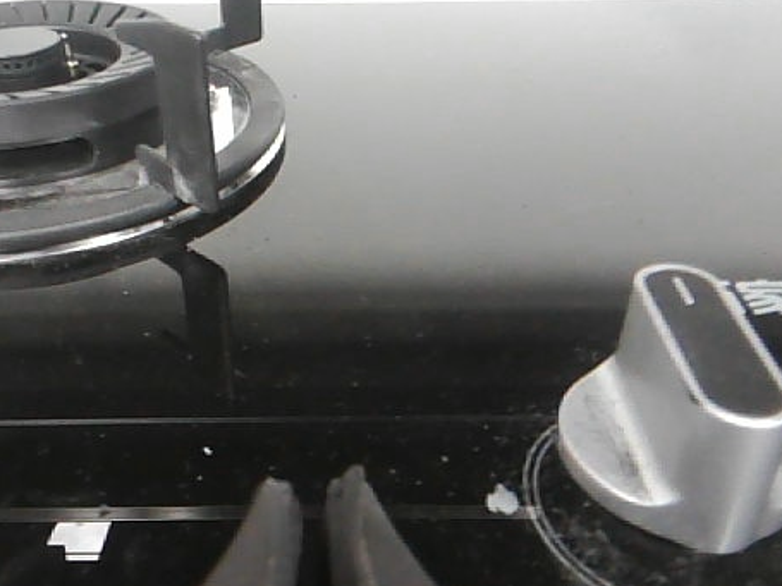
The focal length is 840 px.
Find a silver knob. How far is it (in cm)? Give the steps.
Pixel: (681, 440)
Opposite edges: (638, 524), (753, 331)
Apparent size = √((753 - 638)² + (524 - 331)²) = 225 px
Actual size ≈ 4.1 cm
Distance from the camera = focal length × actual size / apparent size = 840 × 4.1 / 225 = 15.3 cm
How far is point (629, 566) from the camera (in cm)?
15.8
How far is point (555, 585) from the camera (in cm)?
15.5
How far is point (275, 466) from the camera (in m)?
0.184
